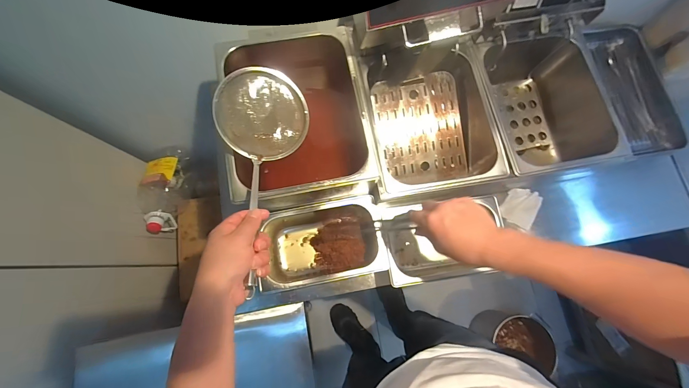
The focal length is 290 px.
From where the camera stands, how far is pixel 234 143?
504 mm

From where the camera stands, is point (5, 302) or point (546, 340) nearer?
point (5, 302)

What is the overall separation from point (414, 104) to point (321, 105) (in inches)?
8.80

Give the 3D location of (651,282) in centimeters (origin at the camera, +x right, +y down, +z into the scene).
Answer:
(32.2, 9.3, 30.9)

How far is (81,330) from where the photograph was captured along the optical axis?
2.322ft

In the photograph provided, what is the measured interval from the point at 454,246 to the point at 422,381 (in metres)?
0.178

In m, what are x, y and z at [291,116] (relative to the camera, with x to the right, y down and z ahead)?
(-0.099, -0.146, 0.549)

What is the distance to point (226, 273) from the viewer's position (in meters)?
0.344

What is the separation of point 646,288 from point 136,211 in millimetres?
1282

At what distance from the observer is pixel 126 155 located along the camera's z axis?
1.054 meters

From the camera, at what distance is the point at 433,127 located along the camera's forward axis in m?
0.712

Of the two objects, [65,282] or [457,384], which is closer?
[457,384]

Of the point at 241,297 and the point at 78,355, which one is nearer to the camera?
the point at 241,297

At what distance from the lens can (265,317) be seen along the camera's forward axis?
0.673m

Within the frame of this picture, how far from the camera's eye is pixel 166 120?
1133 mm

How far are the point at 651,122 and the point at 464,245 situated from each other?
2.649ft

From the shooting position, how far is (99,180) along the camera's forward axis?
0.924 meters

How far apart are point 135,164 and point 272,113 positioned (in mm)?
833

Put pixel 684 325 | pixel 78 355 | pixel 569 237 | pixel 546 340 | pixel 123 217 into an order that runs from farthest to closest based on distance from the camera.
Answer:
pixel 569 237
pixel 546 340
pixel 123 217
pixel 78 355
pixel 684 325

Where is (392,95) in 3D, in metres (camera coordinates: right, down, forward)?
(0.116, -0.235, 0.704)

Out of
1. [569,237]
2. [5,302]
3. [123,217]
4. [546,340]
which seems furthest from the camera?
[569,237]

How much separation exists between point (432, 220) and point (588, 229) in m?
1.851

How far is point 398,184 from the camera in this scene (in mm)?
601
